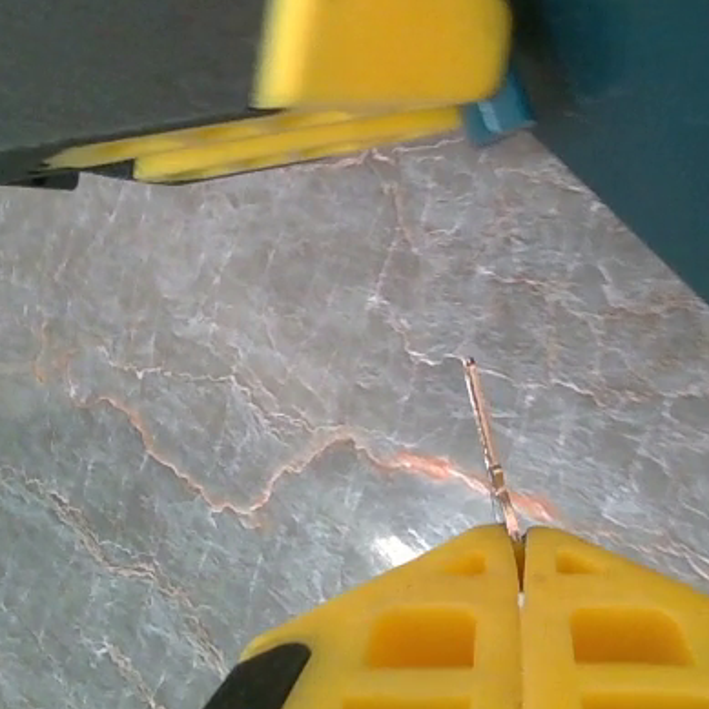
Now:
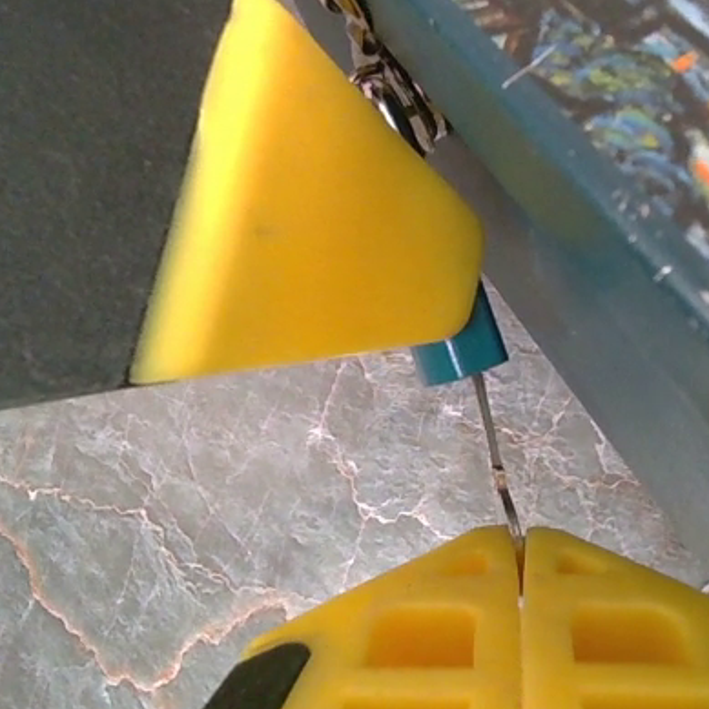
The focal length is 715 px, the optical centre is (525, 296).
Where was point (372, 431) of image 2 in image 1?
[420, 293]
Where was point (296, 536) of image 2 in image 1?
[360, 383]
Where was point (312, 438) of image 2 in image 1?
[370, 304]
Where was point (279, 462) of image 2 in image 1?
[343, 326]
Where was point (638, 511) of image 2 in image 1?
[638, 334]
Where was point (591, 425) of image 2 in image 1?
[599, 271]
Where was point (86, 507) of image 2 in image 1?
[185, 379]
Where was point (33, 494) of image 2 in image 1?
[140, 374]
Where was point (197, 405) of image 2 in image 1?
[273, 288]
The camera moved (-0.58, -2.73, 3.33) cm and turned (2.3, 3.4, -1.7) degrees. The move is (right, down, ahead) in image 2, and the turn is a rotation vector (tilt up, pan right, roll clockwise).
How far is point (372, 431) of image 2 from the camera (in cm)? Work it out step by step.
Match in image 1: (420, 293)
Lens distortion: small
Without the rotation = (420, 293) rotated by (-2.3, -3.4, 1.7) degrees = (376, 318)
Disparity in y = 318 - 431 = -113 px
Pixels from centre = 318 - 296 = 22 px
Depth = (focal length × move down - pixels from centre × move ahead) / disparity = (715 × (-2.73) - 22 × 3.33) / (-113) = (-1951.95 - 73.26) / (-113) = -2025.21 / (-113) = 17.9 cm
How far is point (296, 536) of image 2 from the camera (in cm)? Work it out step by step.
Match in image 1: (360, 383)
Lens distortion: small
Without the rotation = (360, 383) rotated by (-2.3, -3.4, 1.7) degrees = (311, 408)
Disparity in y = 408 - 536 = -128 px
Pixels from centre = 408 - 296 = 112 px
Depth = (focal length × move down - pixels from centre × move ahead) / disparity = (715 × (-2.73) - 112 × 3.33) / (-128) = (-1951.95 - 372.96) / (-128) = -2324.91 / (-128) = 18.2 cm
